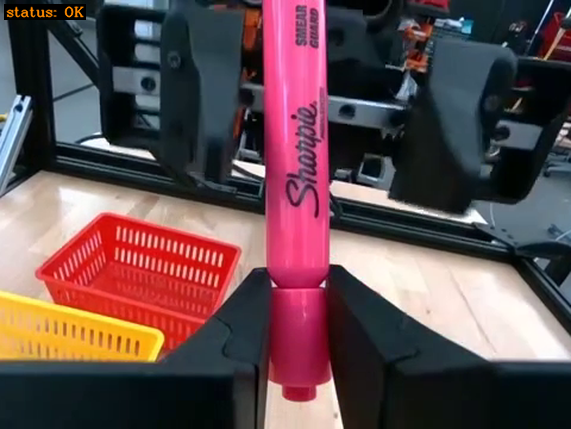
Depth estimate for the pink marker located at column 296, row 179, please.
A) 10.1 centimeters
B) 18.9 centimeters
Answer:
A) 10.1 centimeters
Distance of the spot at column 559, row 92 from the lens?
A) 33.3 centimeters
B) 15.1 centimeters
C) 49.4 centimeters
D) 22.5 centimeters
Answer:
B) 15.1 centimeters
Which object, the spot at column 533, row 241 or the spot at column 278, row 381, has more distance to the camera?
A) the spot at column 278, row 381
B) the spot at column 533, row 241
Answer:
B) the spot at column 533, row 241
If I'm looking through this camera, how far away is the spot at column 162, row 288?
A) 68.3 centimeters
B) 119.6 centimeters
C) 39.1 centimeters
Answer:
C) 39.1 centimeters
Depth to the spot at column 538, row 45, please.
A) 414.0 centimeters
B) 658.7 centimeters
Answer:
A) 414.0 centimeters
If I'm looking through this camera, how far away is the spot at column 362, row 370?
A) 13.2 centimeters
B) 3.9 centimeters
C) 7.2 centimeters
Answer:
C) 7.2 centimeters
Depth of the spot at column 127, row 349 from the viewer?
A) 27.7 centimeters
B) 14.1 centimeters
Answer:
A) 27.7 centimeters
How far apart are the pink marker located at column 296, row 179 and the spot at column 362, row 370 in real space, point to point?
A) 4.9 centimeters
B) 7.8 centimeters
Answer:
A) 4.9 centimeters
